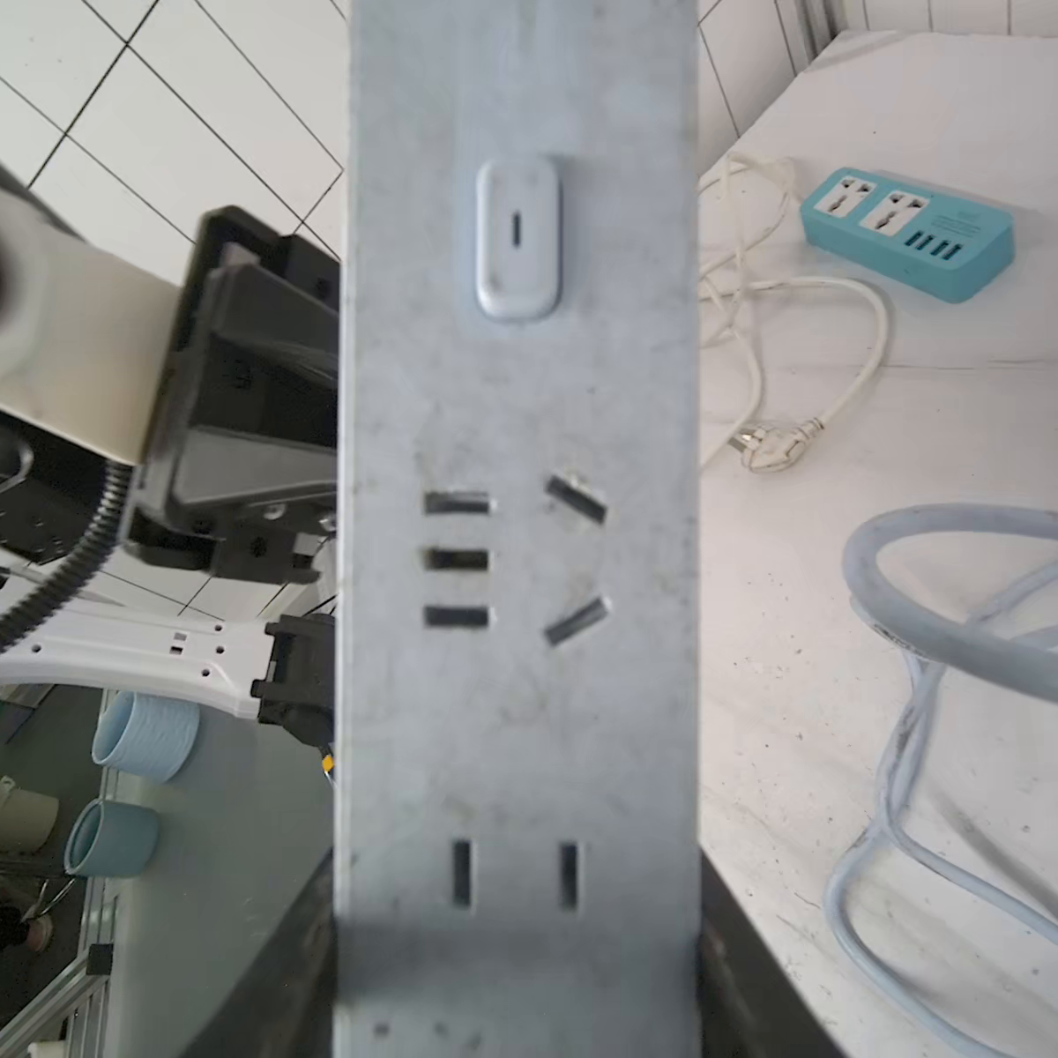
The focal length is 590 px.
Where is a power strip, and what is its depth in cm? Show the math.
Pixel: (938, 240)
Opposite edges: (801, 205), (1007, 265)
Size in pixels = √((1007 − 801)² + (265 − 205)²) = 215 px
True size ≈ 15.8 cm
Distance from the camera = focal length × true size ÷ size in pixels = 590 × 15.8 ÷ 215 = 43.4 cm
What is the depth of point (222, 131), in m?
0.516
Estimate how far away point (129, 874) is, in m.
0.707
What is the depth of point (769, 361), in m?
0.492
